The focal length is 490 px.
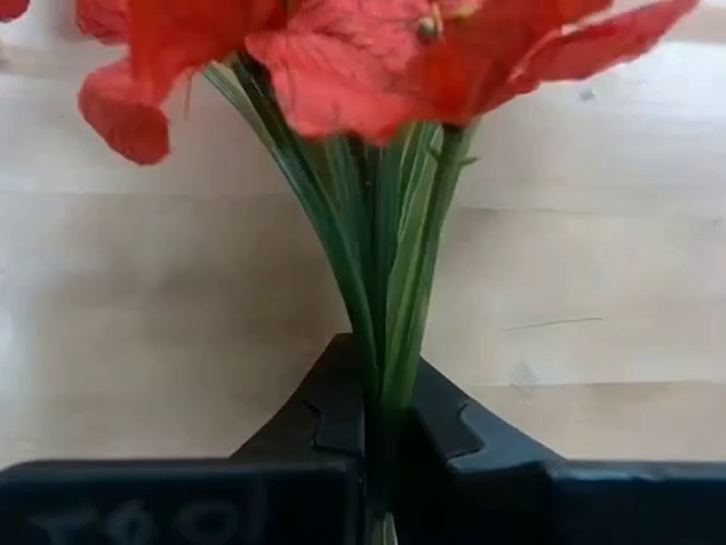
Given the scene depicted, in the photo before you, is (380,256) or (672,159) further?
(672,159)

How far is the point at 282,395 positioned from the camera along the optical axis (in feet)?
0.374

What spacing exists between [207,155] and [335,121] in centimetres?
4.8

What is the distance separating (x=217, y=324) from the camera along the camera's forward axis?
0.109m

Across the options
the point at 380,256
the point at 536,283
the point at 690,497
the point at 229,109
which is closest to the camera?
the point at 690,497

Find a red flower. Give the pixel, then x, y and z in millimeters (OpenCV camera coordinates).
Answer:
[356,61], at (-1, -30, 69)

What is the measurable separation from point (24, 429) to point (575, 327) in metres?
0.134

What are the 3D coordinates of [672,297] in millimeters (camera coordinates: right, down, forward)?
(83, 7, 136)

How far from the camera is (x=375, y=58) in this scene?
2.73 inches

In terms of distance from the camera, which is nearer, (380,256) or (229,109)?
(380,256)

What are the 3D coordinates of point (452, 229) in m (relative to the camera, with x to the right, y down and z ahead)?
(0.022, -0.010, 0.120)

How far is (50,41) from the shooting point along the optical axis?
0.317 ft

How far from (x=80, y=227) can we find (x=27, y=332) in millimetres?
25

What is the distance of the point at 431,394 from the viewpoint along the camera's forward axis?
7.9 cm

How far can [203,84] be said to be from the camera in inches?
4.11

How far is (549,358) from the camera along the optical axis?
5.09 inches

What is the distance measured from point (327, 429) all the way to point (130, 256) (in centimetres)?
6.5

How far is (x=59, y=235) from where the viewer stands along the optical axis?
0.100m
